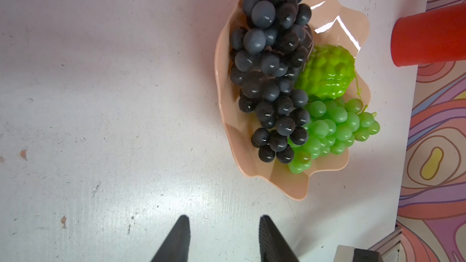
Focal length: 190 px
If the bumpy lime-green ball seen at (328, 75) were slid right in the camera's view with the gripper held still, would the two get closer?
no
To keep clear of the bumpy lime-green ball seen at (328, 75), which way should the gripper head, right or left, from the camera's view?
left
